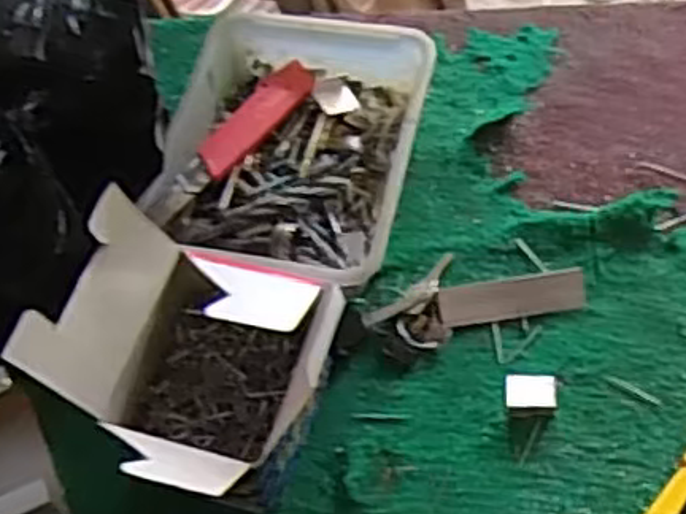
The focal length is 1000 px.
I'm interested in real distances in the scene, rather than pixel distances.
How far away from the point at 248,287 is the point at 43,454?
171 millimetres

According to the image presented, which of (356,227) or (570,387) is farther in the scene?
(356,227)

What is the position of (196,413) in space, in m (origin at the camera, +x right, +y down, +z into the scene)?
(-0.087, 0.093, 0.596)

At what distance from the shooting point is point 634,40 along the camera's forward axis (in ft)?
2.583

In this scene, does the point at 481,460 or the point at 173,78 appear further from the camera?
the point at 173,78

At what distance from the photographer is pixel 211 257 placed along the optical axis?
0.598 m

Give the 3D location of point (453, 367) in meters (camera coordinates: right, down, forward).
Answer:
(0.070, 0.070, 0.634)

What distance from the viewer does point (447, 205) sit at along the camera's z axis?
2.321 ft

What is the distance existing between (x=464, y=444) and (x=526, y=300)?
108mm

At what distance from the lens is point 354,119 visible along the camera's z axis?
28.79 inches

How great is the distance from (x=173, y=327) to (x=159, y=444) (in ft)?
0.358

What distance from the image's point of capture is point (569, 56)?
783 millimetres

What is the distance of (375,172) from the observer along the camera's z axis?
723 mm

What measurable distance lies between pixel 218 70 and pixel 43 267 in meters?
0.203

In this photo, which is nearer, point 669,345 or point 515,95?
point 669,345

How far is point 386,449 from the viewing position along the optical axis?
608mm

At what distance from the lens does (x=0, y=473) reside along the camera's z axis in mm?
606

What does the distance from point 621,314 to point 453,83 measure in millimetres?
236

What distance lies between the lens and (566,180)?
71.3cm

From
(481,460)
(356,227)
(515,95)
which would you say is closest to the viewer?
(481,460)

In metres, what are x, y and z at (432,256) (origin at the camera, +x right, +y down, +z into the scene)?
(0.062, 0.000, 0.687)

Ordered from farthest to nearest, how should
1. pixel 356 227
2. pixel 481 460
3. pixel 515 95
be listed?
1. pixel 515 95
2. pixel 356 227
3. pixel 481 460

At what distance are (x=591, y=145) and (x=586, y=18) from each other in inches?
5.29
